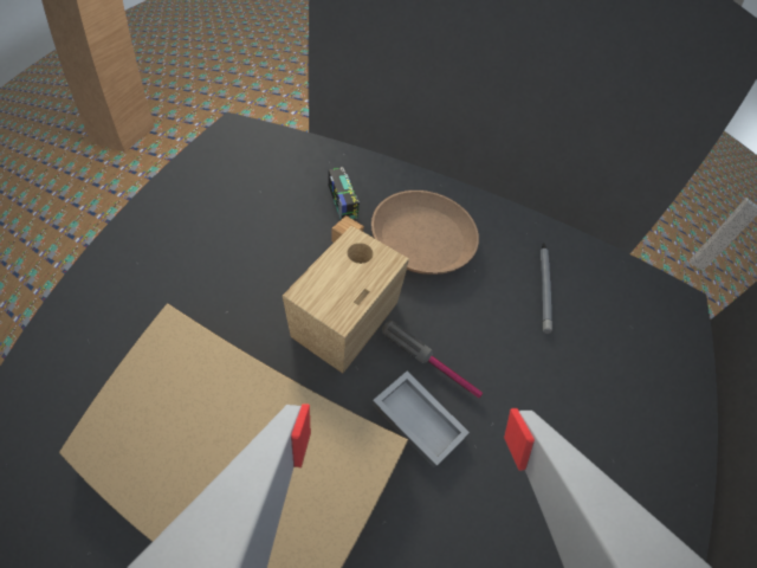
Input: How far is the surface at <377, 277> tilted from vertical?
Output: 90 deg
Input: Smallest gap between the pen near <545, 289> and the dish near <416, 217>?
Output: 80 millimetres
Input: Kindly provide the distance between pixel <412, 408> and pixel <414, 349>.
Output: 50 millimetres
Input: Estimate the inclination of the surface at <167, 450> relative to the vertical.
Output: 90 deg
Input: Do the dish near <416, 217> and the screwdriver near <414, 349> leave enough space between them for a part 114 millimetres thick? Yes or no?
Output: no
